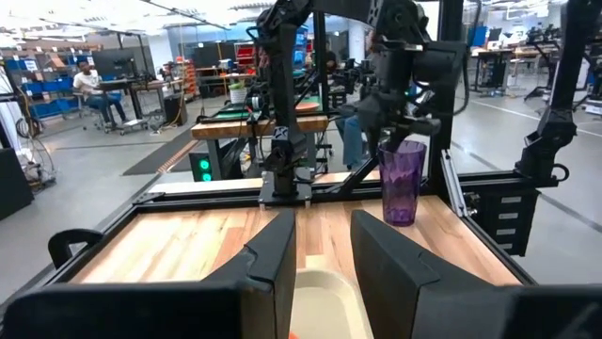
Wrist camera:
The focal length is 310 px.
- pixel of the purple cup: x=403, y=184
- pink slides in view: no
